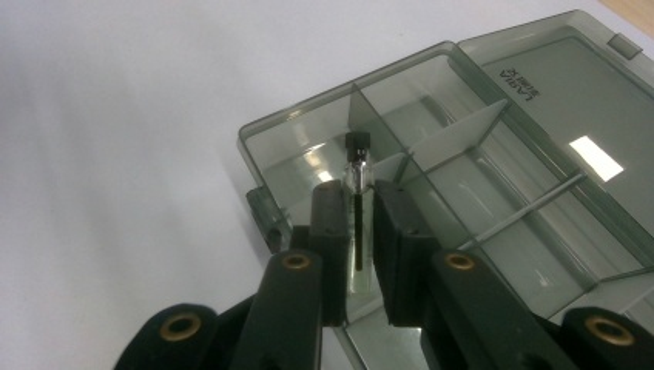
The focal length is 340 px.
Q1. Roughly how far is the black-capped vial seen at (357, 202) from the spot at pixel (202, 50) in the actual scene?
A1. about 20.5cm

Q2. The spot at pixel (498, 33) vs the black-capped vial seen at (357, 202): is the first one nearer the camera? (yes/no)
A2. no

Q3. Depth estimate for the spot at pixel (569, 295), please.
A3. about 16.6cm

